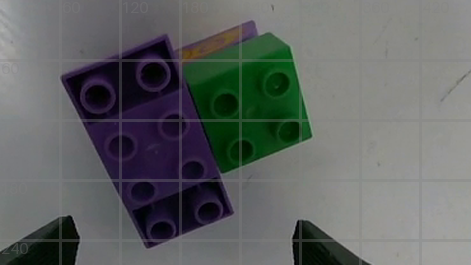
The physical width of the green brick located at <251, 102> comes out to 3.1 cm.
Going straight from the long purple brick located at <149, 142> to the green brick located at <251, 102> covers 3.2 cm.
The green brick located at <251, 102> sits 14.8 cm from the camera.
